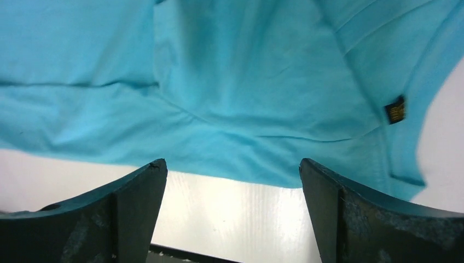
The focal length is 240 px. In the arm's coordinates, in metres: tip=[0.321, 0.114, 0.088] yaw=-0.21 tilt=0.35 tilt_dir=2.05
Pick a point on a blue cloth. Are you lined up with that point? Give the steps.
Blue cloth: at (232, 87)
Spot straight below the gripper: (255, 101)
Offset right in the image ≈ -0.021 m
Offset up in the image ≈ 0.012 m
Image right, in the arm's axes = (cos(yaw), sin(yaw)) = (cos(-0.21), sin(-0.21)) = (0.978, -0.208)
Image up, in the arm's axes = (-sin(yaw), cos(yaw)) = (0.208, 0.978)
Move = offset right * image right + offset up * image up = -0.021 * (0.978, -0.208) + 0.012 * (0.208, 0.978) = (-0.018, 0.016) m
New position = tip + move = (0.321, 0.114) + (-0.018, 0.016) = (0.303, 0.130) m
Distance to move = sqrt((-0.018)^2 + 0.016^2) = 0.024 m
Lined up (within 0.02 m)? 0.024 >= 0.02, so no
